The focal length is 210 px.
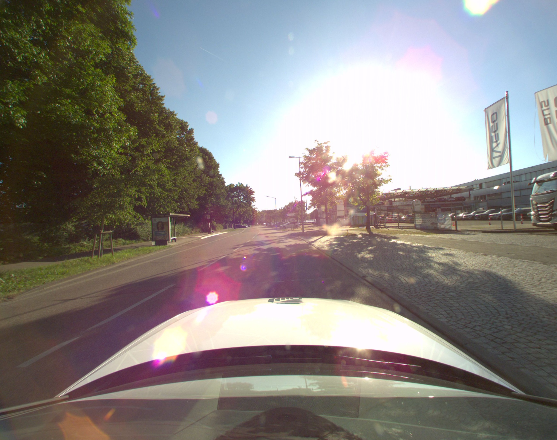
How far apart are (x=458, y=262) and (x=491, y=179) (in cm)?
7820

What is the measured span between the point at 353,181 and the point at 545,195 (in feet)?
42.1

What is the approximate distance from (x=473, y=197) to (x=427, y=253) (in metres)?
70.4

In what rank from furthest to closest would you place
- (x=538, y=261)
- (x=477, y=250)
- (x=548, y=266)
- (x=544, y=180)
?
(x=544, y=180), (x=477, y=250), (x=538, y=261), (x=548, y=266)

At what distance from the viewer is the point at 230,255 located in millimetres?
9612

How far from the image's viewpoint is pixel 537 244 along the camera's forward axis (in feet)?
26.1

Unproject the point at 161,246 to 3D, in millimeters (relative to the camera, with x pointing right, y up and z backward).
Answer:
(-8205, -1894, -14202)

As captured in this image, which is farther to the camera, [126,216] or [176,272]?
[126,216]

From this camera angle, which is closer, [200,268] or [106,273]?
[200,268]

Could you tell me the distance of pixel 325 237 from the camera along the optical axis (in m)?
18.2

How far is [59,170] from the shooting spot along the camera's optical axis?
13447 millimetres

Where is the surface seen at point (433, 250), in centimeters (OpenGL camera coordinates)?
(591, -124, -814)

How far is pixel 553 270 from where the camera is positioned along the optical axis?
4678mm

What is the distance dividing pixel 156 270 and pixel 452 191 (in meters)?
77.8

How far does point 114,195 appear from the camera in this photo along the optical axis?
946cm

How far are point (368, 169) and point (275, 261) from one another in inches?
708

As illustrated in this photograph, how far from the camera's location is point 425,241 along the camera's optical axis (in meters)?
10.8

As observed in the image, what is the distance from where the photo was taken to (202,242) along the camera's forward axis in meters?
18.7

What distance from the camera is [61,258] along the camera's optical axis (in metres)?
10.8

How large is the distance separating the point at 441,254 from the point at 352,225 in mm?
27979

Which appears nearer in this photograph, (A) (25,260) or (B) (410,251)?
(B) (410,251)

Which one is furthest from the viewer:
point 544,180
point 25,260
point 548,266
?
point 544,180

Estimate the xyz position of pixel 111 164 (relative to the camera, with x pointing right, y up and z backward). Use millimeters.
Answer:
(-8063, 2525, -9816)
